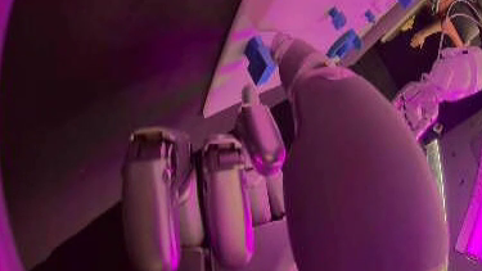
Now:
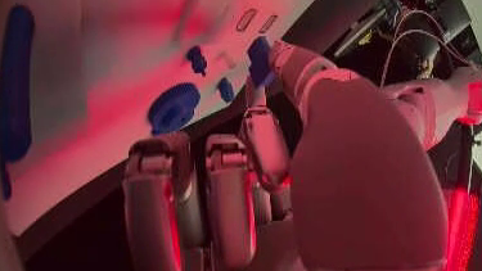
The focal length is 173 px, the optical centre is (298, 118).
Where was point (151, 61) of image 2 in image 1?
[362, 9]
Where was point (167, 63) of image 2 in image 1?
[361, 13]
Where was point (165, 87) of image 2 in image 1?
[349, 28]
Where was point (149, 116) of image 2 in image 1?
[332, 45]
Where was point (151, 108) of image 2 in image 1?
[336, 39]
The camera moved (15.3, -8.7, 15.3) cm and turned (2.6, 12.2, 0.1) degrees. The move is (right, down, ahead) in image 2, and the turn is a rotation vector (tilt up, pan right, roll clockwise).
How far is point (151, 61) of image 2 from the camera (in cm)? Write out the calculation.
Same point in image 1: (362, 9)
Lens distortion: too large to triangulate
Depth ≈ 9.7 cm
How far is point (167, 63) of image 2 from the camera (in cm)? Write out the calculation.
Same point in image 1: (361, 13)
Lens distortion: too large to triangulate
Depth ≈ 11.5 cm
